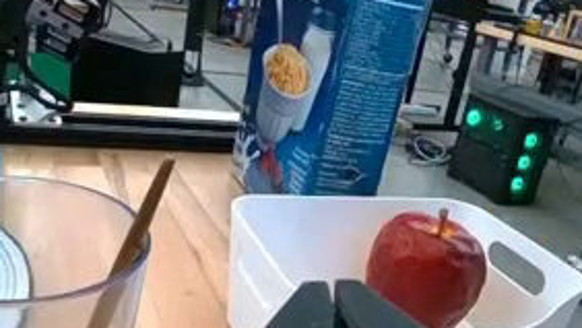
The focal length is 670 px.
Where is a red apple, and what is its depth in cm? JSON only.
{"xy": [430, 258], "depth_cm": 40.9}
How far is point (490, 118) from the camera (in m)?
3.72
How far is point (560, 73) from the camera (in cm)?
380.0
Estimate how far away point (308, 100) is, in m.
0.57
